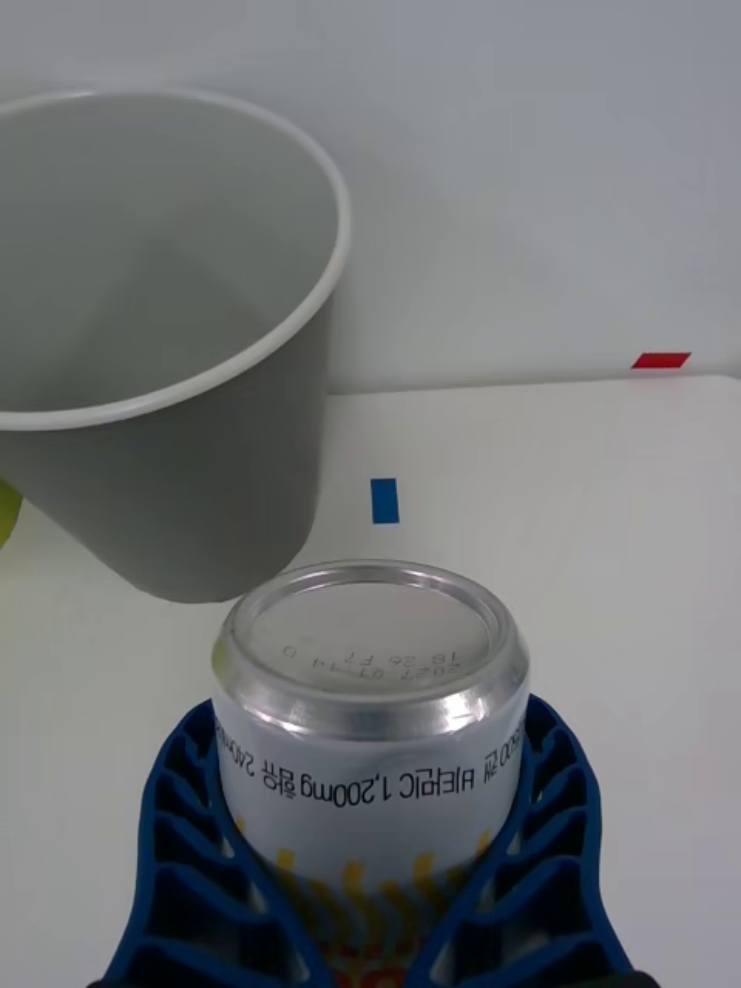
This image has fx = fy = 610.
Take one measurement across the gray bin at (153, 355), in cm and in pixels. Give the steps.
True span ≈ 28.3 cm
Edge pixels: (175, 93), (175, 601)
Span in pixels = 601 - 93 = 508 px
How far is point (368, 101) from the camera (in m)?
0.309
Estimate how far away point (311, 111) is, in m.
0.311
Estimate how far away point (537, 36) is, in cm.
28.9
